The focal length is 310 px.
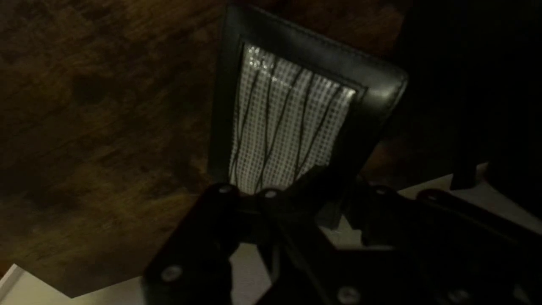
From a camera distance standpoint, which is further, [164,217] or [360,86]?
[164,217]

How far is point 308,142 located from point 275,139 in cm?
1.8

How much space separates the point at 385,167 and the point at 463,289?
8.98 inches

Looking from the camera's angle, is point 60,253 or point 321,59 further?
point 60,253

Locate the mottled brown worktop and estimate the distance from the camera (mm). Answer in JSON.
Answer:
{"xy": [106, 105], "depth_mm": 263}

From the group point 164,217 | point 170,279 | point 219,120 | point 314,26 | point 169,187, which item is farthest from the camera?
point 164,217

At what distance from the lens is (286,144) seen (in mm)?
159

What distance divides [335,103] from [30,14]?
0.758 feet

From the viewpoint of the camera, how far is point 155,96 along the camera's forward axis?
257 millimetres

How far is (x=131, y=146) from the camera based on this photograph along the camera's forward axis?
288 millimetres

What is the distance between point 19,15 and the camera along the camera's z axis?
0.730 feet

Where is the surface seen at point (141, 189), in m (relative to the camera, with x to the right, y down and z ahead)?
(-0.135, 0.037, 0.319)

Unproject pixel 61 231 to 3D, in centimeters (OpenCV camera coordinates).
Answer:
(-24.6, 9.0, 36.3)

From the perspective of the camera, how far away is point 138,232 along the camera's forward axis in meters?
0.359

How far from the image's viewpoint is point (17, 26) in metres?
0.227

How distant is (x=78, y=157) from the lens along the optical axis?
0.978 ft

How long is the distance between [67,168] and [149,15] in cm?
18.2

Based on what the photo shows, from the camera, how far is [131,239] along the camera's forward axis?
0.367 metres
